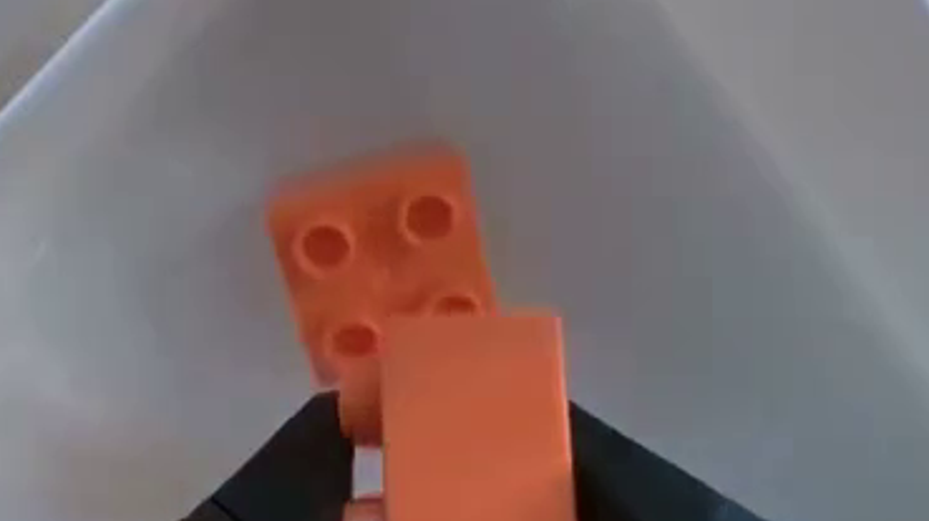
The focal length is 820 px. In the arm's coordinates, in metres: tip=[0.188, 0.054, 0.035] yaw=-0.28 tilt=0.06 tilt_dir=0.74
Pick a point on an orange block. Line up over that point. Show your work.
Orange block: at (479, 471)
Going straight down, the gripper lands at: (443, 430)
Gap right in the picture ≈ 0.001 m
Gap up in the picture ≈ 0.009 m, ignoring height (the point only appears below the landing spot because of the viewpoint)
Picture right, in the arm's axes = (cos(yaw), sin(yaw)) = (cos(-0.28), sin(-0.28)) = (0.961, -0.276)
Picture up, in the arm's axes = (-sin(yaw), cos(yaw)) = (0.276, 0.961)
Move = gap right × picture right + gap up × picture up = 0.001 × (0.961, -0.276) + 0.009 × (0.276, 0.961) = (0.003, 0.008) m
New position = tip + move = (0.188, 0.054) + (0.003, 0.008) = (0.191, 0.062) m
Distance to move = √(0.003² + 0.008²) = 0.009 m
Lined up to begin with (within 0.02 m)? 0.009 < 0.02, so yes
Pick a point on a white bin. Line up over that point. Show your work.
White bin: at (854, 212)
Going straight down, the gripper lands at: (443, 430)
Gap right in the picture ≈ 0.085 m
Gap up in the picture ≈ 0.018 m
Picture right, in the arm's axes = (cos(yaw), sin(yaw)) = (cos(-0.28), sin(-0.28)) = (0.961, -0.276)
Picture up, in the arm's axes = (-sin(yaw), cos(yaw)) = (0.276, 0.961)
Move = gap right × picture right + gap up × picture up = 0.085 × (0.961, -0.276) + 0.018 × (0.276, 0.961) = (0.087, -0.006) m
New position = tip + move = (0.188, 0.054) + (0.087, -0.006) = (0.275, 0.048) m
Distance to move = √(0.087² + (-0.006)²) = 0.087 m
Lined up to begin with (within 0.02 m)? 0.087 ≥ 0.02, so no
